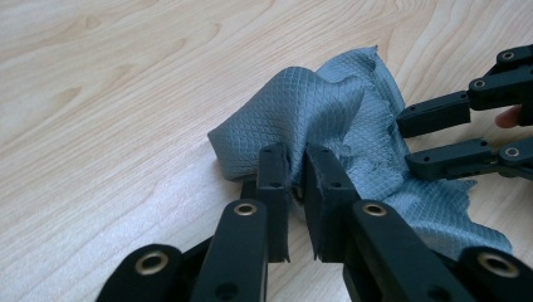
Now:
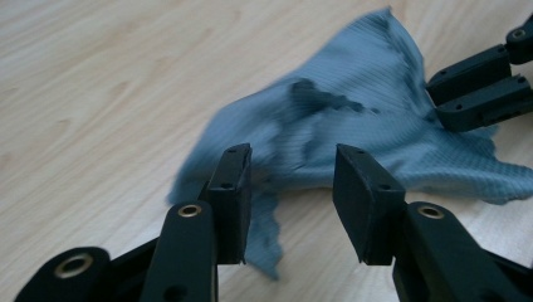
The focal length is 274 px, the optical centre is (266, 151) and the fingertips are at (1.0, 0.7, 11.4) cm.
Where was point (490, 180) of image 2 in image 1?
[472, 242]
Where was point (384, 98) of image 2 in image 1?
[368, 145]
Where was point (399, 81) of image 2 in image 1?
[383, 130]
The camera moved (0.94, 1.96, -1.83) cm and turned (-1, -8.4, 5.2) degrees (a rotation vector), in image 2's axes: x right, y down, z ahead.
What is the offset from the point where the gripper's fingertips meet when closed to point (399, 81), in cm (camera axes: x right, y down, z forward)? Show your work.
Match in image 1: (383, 130)
Lens distortion: small
Without the rotation = (383, 130) rotated by (1, 8.4, -5.2) degrees = (431, 110)
Disparity in x = 431 - 399 = 32 px
Pixels from centre = 431 - 266 = 165 px
Depth = (focal length · move right - pixels from centre · move ahead) / disparity = (274 · 0.94 - 165 · (-1.83)) / 32 = (257.56 - (-301.95)) / 32 = 559.51 / 32 = 17.5 cm
Right of the camera = (x - centre x) · depth / focal length = (399 - 266) · 17.5 / 274 = 8.5 cm
Down from the camera = (y - centre y) · depth / focal length = (81 - 151) · 17.5 / 274 = -4.5 cm
Offset = (right, down, depth) - fingertips = (8.5, -4.5, 17.5) - (1.0, 0.7, 11.4) = (7.5, -5.2, 6.1) cm
Between the fingers? no
